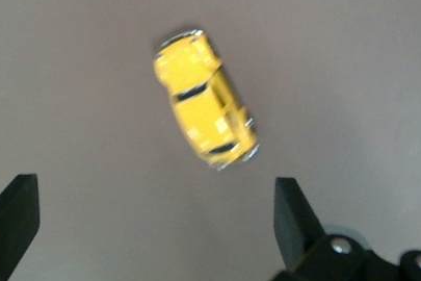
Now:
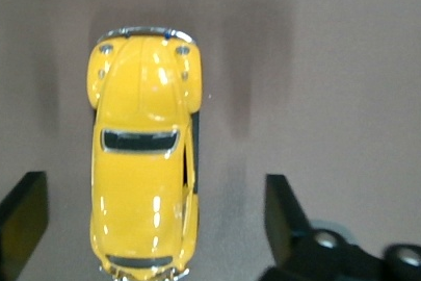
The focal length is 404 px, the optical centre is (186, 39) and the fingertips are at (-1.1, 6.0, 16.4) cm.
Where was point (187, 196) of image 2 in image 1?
[229, 109]
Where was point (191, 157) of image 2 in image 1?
[224, 89]
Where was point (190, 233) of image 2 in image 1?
[243, 128]
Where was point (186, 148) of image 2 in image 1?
[216, 86]
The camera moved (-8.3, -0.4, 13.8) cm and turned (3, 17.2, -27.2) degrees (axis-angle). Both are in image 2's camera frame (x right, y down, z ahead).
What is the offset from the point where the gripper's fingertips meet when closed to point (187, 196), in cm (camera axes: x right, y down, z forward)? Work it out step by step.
In image 1: (229, 109)
Lens distortion: small
Without the rotation = (229, 109) rotated by (-3, -17.2, 27.2) degrees = (67, 116)
Parallax in x = 67 - 187 = -120 px
Pixels from centre = 67 - 186 = -119 px
Depth = (focal length * move right - pixels from centre * move ahead) / parallax = (404 * (-8.3) - (-119) * 13.8) / (-120) = (-3353.2 - (-1642.2)) / (-120) = -1711 / (-120) = 14.3 cm
Right of the camera = (x - centre x) * depth / focal length = (187 - 186) * 14.3 / 404 = 0.0 cm
Down from the camera = (y - centre y) * depth / focal length = (196 - 39) * 14.3 / 404 = 5.6 cm
From the fingertips = (right, down, depth) - fingertips = (0.0, 5.6, 14.3) - (-1.1, 6.0, 16.4) = (1.1, -0.4, -2.1) cm
Between the fingers? yes
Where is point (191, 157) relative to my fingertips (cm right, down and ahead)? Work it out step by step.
In image 1: (224, 89)
Lens distortion: small
Without the rotation = (224, 89) rotated by (-3, -17.2, 27.2) degrees = (72, 95)
Parallax in x = 72 - 191 = -119 px
Pixels from centre = 72 - 186 = -114 px
Depth = (focal length * move right - pixels from centre * move ahead) / parallax = (404 * (-8.3) - (-114) * 13.8) / (-119) = (-3353.2 - (-1573.2)) / (-119) = -1780 / (-119) = 15.0 cm
Right of the camera = (x - centre x) * depth / focal length = (191 - 186) * 15.0 / 404 = 0.2 cm
Down from the camera = (y - centre y) * depth / focal length = (157 - 39) * 15.0 / 404 = 4.4 cm
From the fingertips = (right, down, depth) - fingertips = (0.2, 4.4, 15.0) - (-1.1, 6.0, 16.4) = (1.3, -1.6, -1.4) cm
Between the fingers? maybe
